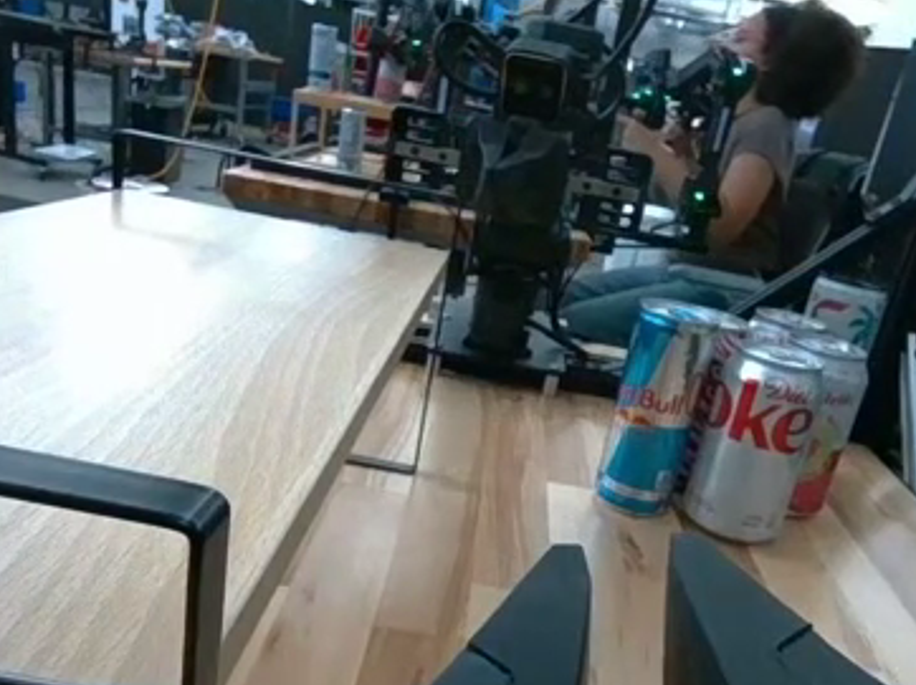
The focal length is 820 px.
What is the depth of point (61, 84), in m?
4.722
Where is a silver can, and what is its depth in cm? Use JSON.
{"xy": [757, 423], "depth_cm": 50.2}
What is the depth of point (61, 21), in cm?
454.0
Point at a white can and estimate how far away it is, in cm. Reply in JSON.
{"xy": [848, 307], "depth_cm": 64.0}
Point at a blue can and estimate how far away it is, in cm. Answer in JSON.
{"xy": [674, 337], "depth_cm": 50.5}
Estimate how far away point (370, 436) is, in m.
0.581
